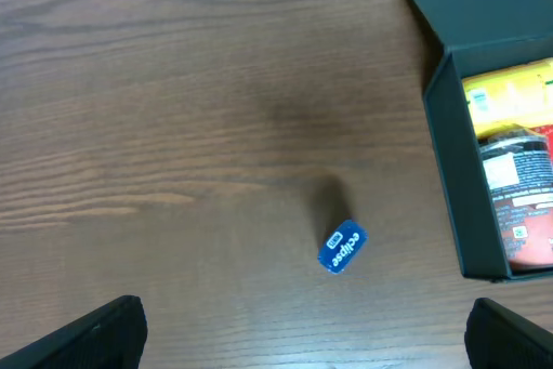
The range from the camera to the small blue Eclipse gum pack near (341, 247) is 10 inches.
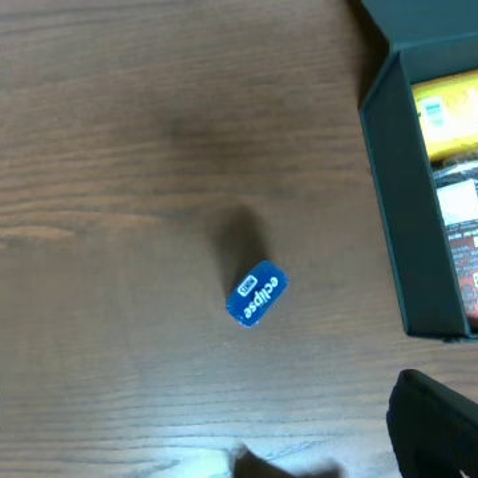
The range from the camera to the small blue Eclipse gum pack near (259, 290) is 10 inches.
